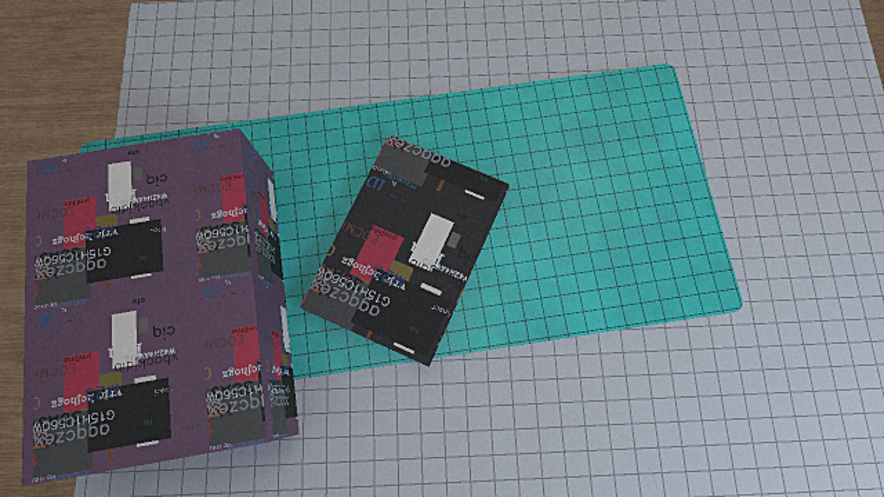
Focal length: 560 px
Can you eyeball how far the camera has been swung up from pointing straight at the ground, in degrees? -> 15°
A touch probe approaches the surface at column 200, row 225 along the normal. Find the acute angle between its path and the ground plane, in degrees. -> 90°
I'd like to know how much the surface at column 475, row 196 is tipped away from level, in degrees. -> 0°
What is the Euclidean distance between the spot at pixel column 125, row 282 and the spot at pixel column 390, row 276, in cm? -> 21.2 centimetres
